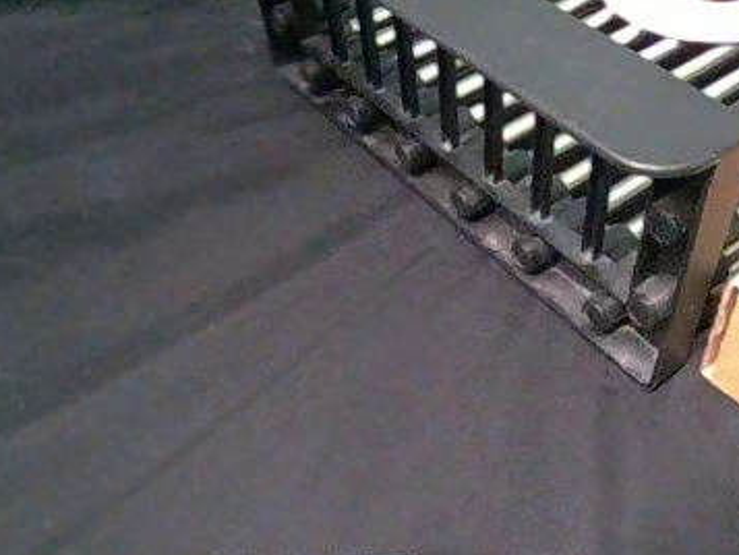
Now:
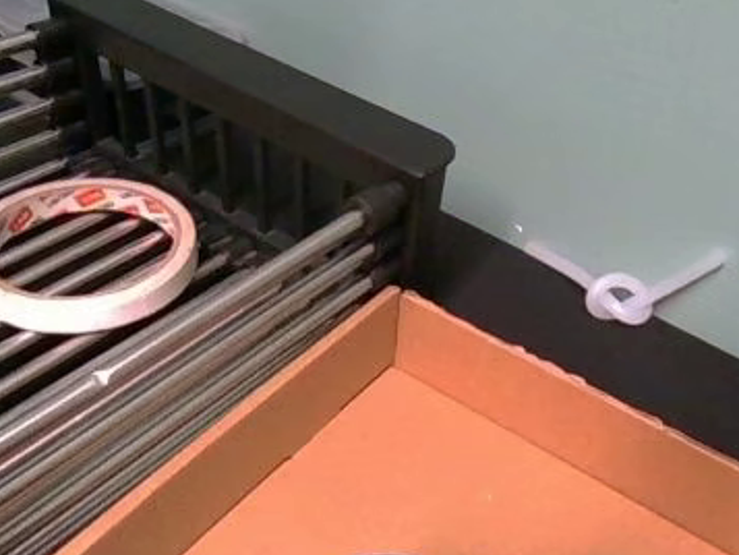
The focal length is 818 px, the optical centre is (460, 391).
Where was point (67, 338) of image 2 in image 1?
[708, 47]
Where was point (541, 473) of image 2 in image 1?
out of view
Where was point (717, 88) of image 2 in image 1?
out of view
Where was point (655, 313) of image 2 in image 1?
out of view
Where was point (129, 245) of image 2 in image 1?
out of view
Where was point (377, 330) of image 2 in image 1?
out of view
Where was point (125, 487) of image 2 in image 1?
out of view
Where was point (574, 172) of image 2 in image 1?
out of view
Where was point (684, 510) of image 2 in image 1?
out of view
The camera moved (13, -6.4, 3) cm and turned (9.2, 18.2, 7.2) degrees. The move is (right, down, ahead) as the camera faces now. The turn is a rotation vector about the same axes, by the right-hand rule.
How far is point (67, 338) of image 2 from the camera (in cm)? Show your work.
Match in image 1: (708, 47)
Lens distortion: small
Without the rotation = (708, 47) rotated by (-9.2, -18.2, -7.2) degrees = (403, 193)
Disparity in x = 403 - 67 = 336 px
Pixels from centre = 403 - 460 = -57 px
Depth = (focal length * move right - pixels from centre * move ahead) / disparity = (818 * 13 - (-57) * 3) / 336 = (10634 - (-171)) / 336 = 10805 / 336 = 32.2 cm
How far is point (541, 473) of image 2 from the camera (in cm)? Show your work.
Match in image 1: out of view, so can't triangulate
Estimated depth: about 31.1 cm
